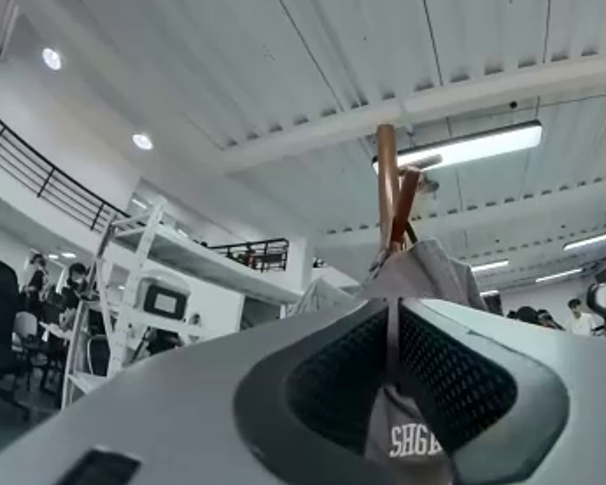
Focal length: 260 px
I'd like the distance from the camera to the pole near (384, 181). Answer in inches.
13.8
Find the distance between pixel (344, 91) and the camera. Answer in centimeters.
157.4
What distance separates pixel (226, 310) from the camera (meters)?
4.970
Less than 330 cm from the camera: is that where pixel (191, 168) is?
Yes.
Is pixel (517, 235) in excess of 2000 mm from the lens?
Yes.
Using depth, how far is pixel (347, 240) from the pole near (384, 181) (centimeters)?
333.3
